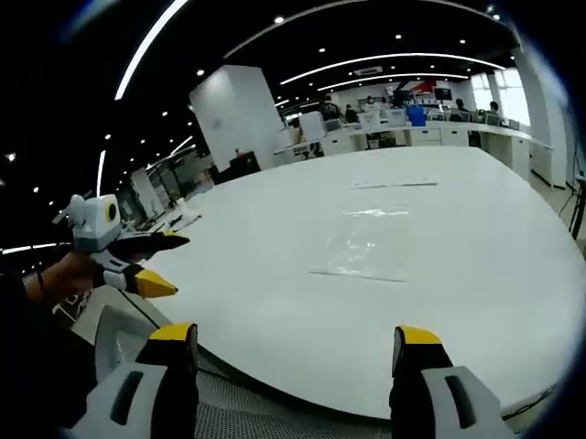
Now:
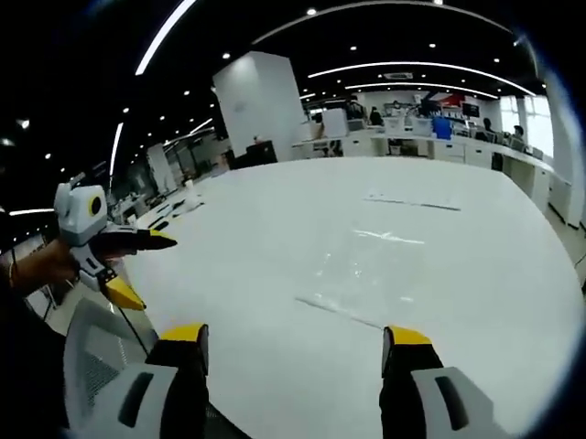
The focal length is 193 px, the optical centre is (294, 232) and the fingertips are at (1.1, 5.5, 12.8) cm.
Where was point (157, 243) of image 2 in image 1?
[171, 243]
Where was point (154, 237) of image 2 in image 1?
[168, 237]
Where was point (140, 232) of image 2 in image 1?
[154, 235]
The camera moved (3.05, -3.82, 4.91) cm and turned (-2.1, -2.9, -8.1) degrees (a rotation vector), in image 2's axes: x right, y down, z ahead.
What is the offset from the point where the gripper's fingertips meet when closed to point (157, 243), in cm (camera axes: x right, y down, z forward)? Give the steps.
Same point in image 1: (171, 243)
Lens distortion: too large to triangulate
Estimated depth ≈ 24.6 cm
Right of the camera ≈ -21.5 cm
Down from the camera ≈ 1.8 cm
From the fingertips = (right, down, depth) - fingertips = (-21.5, 1.8, 24.6) - (1.1, 5.5, 12.8) = (-22.6, -3.7, 11.8) cm
Between the fingers? no
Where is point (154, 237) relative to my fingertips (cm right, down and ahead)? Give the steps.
Same point in image 1: (168, 237)
Lens distortion: too large to triangulate
Estimated depth ≈ 24.0 cm
Right of the camera ≈ -21.6 cm
Down from the camera ≈ 0.8 cm
From the fingertips = (right, down, depth) - fingertips = (-21.6, 0.8, 24.0) - (1.1, 5.5, 12.8) = (-22.7, -4.7, 11.2) cm
Between the fingers? no
